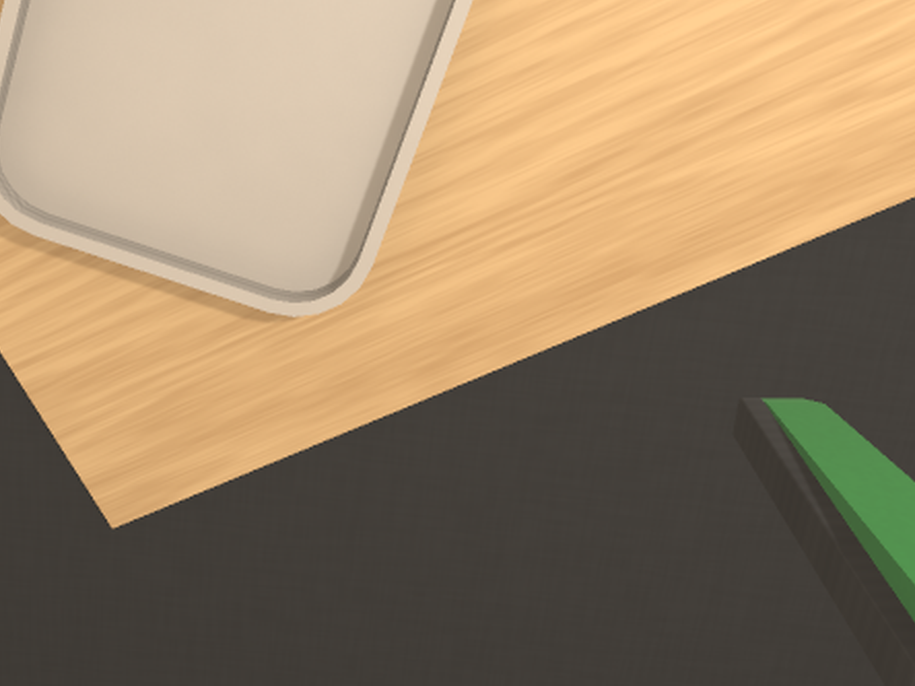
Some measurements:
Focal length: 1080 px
How far is the tray at pixel (229, 19) from the end effector fingertips in cm? -> 19.3
How far laterally do the gripper fingers have to travel to be aligned with the point at (742, 375) in cm? -> right by 13.4
In the wrist-mounted camera's frame, is an up or a down shift needed to point at the point at (93, 559)? -> down
